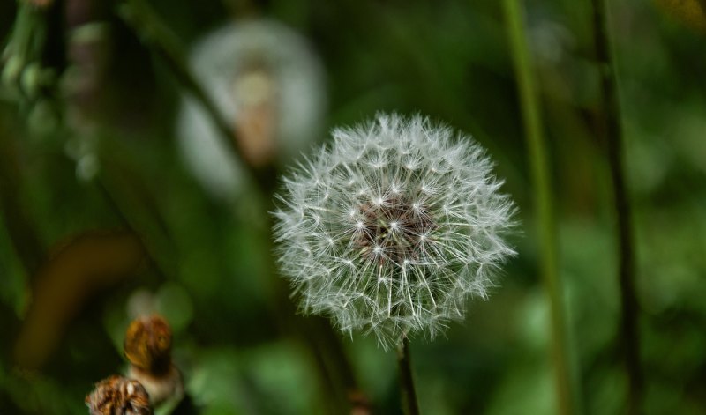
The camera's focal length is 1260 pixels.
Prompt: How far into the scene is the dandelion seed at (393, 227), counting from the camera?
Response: It's 8.7 inches away.

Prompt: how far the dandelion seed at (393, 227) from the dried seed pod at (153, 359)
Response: roughly 2.0 inches

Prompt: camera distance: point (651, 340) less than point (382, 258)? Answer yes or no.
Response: No

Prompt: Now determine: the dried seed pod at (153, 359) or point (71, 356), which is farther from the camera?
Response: That would be point (71, 356).

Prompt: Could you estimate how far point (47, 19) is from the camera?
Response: I'd say 9.8 inches.

